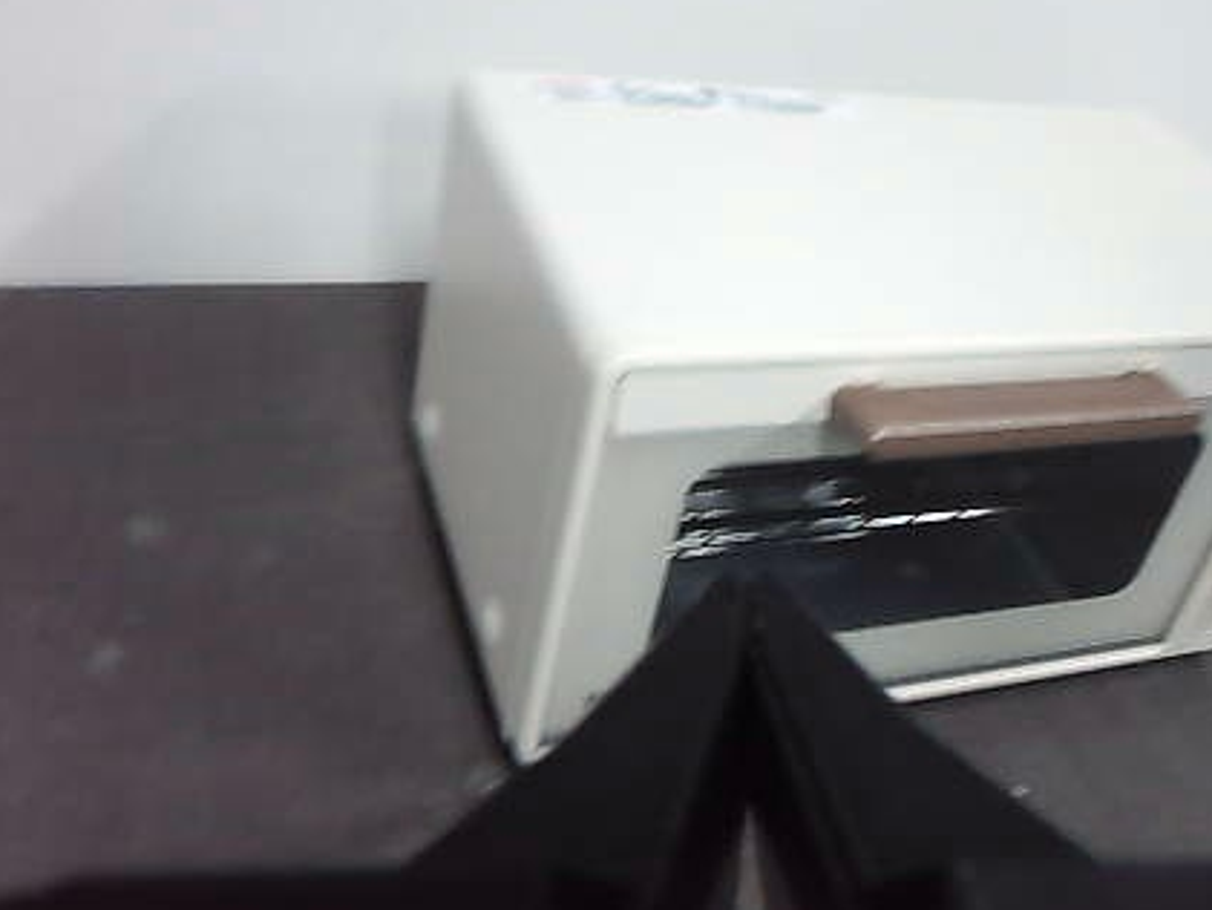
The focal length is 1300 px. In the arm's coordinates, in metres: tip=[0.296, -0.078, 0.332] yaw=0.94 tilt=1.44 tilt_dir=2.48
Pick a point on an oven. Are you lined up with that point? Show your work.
Oven: pixel (928, 407)
Going straight down, the gripper lands: below the picture
Offset right in the picture ≈ 0.082 m
Offset up in the picture ≈ 0.263 m
Picture right, in the arm's axes = (cos(yaw), sin(yaw)) = (cos(0.94), sin(0.94)) = (0.590, 0.808)
Picture up, in the arm's axes = (-sin(yaw), cos(yaw)) = (-0.808, 0.590)
Move = offset right × picture right + offset up × picture up = 0.082 × (0.590, 0.808) + 0.263 × (-0.808, 0.590) = (-0.164, 0.221) m
Goal = tip + move = (0.296, -0.078) + (-0.164, 0.221) = (0.132, 0.143) m
Length of the move = √((-0.164)² + 0.221²) = 0.275 m
Lined up (within 0.02 m)? 0.275 ≥ 0.02, so no
